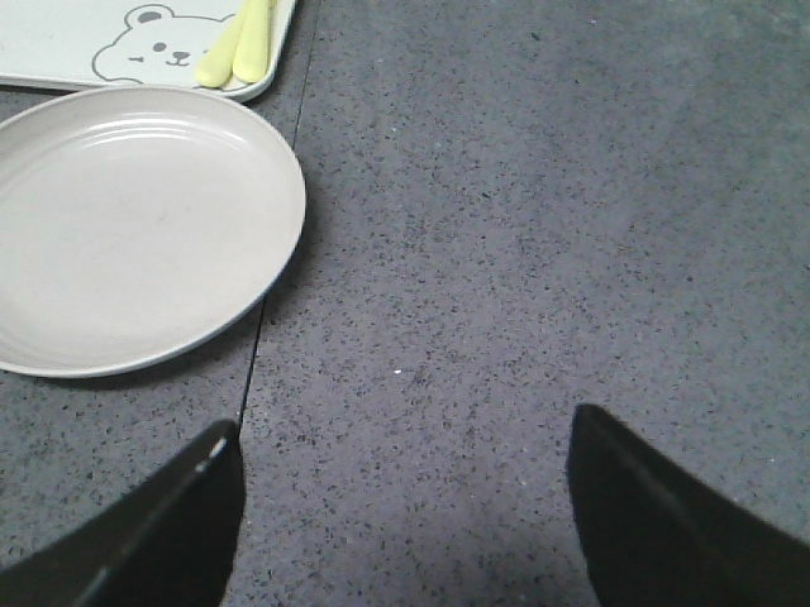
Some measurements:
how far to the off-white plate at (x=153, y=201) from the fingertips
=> 30.1 centimetres
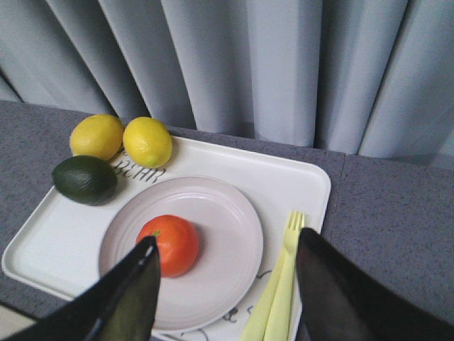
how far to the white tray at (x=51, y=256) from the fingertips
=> 41.2 centimetres
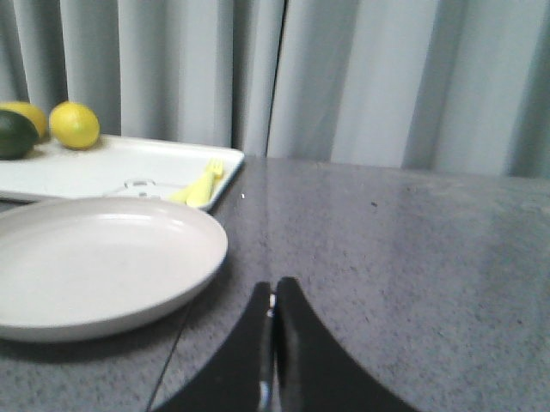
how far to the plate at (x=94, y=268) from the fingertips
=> 26.1 centimetres
